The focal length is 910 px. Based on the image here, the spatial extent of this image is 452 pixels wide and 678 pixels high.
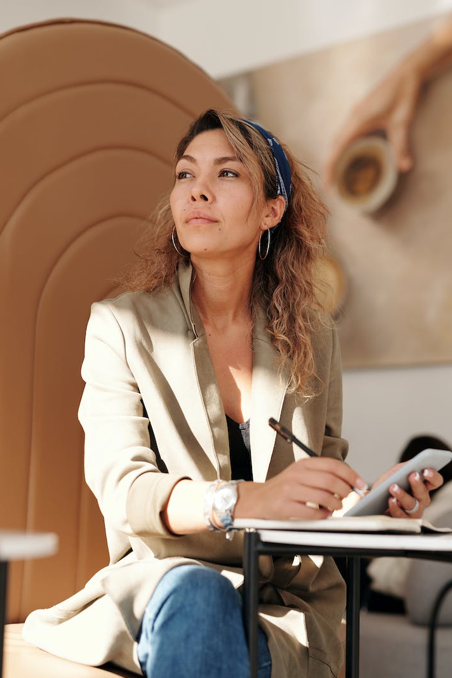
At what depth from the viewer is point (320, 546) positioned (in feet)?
3.99

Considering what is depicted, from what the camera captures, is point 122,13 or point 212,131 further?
point 122,13

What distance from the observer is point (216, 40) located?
5164 mm

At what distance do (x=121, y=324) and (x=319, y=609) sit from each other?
621mm

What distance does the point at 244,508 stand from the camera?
1.28 metres

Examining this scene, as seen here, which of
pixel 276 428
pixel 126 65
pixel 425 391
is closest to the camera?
pixel 276 428

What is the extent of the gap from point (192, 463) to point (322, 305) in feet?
1.96

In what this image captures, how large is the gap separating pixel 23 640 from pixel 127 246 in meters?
0.95

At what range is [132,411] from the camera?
5.20 feet

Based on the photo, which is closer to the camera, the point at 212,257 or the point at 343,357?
the point at 212,257

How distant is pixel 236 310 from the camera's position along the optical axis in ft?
6.16

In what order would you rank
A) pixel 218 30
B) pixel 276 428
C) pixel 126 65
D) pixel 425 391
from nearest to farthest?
pixel 276 428, pixel 126 65, pixel 425 391, pixel 218 30

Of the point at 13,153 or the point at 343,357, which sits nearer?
the point at 13,153

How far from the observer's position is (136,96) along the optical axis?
7.49ft

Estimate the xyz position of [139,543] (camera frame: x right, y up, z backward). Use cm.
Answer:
(-15, -35, -155)

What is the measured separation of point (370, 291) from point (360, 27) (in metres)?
1.33

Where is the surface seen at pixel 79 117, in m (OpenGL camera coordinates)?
(-0.34, 0.52, -2.14)

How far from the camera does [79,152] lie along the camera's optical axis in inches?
84.0

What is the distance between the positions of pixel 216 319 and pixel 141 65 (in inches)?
32.3

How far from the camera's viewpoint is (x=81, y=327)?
2062mm

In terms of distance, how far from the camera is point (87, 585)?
1533mm

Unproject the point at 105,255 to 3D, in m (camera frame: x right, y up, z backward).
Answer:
(-0.28, 0.20, -2.15)

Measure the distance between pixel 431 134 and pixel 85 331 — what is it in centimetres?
258
